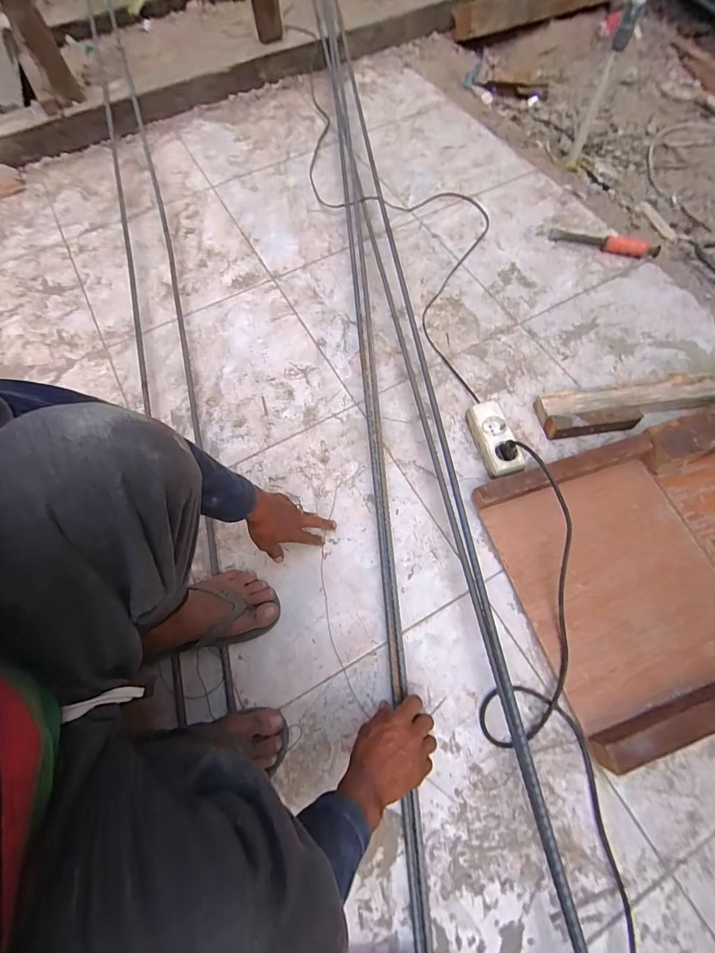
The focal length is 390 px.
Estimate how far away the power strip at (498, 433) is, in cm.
69.9
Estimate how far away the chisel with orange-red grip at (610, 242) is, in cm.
89.8
